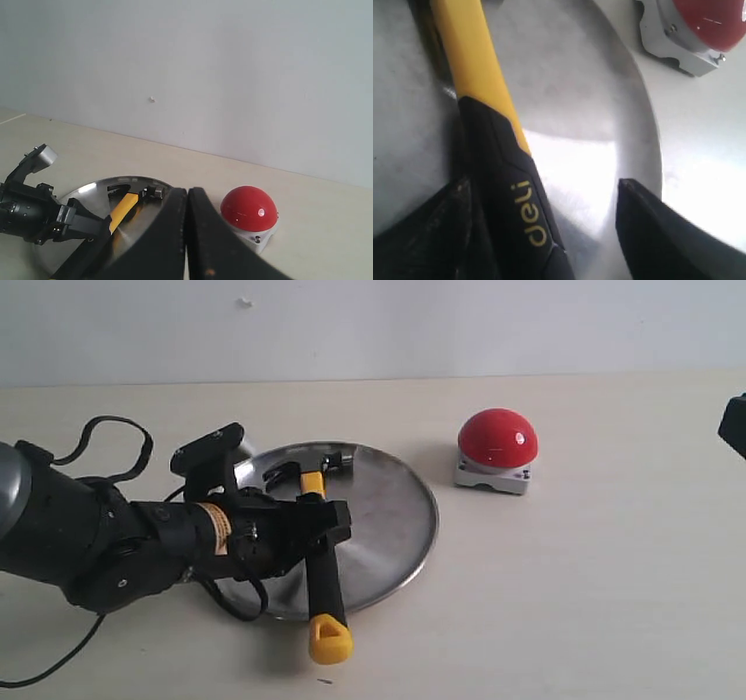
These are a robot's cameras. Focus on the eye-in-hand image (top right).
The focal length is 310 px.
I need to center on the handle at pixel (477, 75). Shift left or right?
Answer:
Left, no doubt.
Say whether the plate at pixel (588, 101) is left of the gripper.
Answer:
no
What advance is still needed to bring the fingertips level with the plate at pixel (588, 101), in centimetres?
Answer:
Still 9.9 cm.
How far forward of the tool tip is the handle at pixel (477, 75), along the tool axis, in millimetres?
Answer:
41 mm or so.
